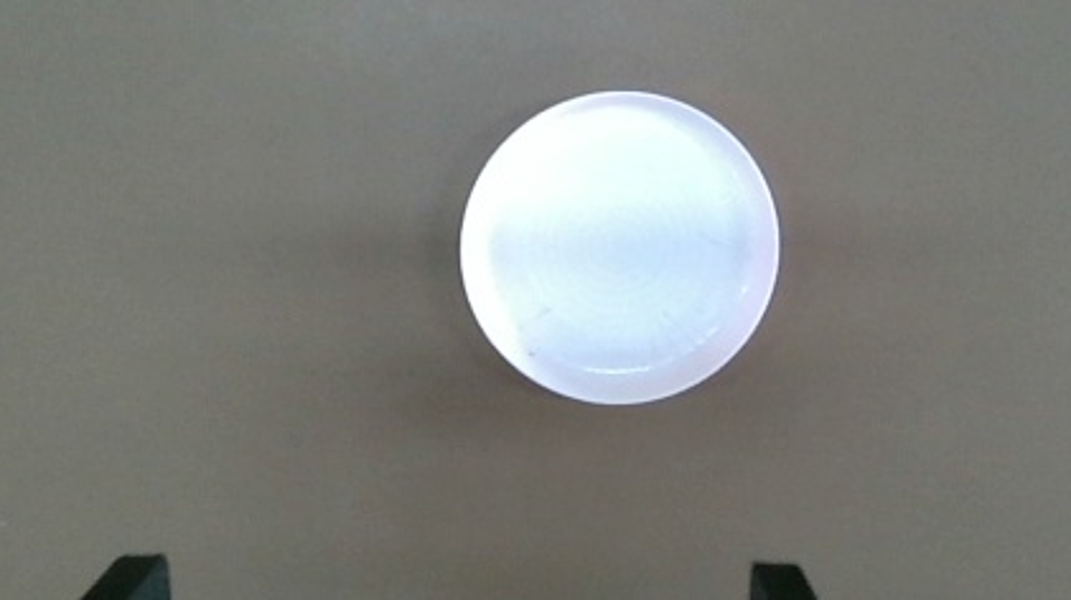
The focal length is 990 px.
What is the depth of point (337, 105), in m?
0.58
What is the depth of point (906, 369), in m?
0.60
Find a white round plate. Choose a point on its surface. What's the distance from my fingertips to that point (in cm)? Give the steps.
Where the fingertips would meet: at (467, 586), depth ≈ 16.4 cm
White round plate: at (619, 237), depth ≈ 58.6 cm
Ahead = object depth − fingertip depth = 58.6 − 16.4 = 42.2 cm
Right of the fingertips ≈ 6.2 cm
Down from the fingertips ≈ -5.4 cm
Straight-line distance = √(ahead² + right² + down²) = √(42.2² + 6.2² + (-5.4)²) = 43.0 cm
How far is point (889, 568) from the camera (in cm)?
62.3
